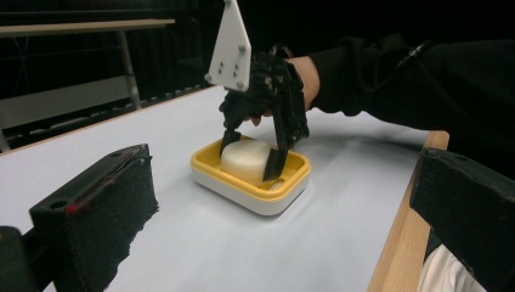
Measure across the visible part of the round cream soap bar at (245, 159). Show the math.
Physical size ≈ 5.2 cm
Opposite edges: (221, 155), (265, 164)
Size in the image = √((265 − 221)² + (164 − 155)²) = 45 px
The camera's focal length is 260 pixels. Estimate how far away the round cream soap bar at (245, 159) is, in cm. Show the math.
Depth = focal length × physical size ÷ size in the image = 260 × 5.2 ÷ 45 = 30.0 cm
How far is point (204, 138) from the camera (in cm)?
44.6
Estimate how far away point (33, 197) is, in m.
0.31
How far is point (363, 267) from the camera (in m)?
0.23
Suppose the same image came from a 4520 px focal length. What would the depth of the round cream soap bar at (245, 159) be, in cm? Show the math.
Depth = focal length × physical size ÷ size in the image = 4520 × 5.2 ÷ 45 = 522.3 cm
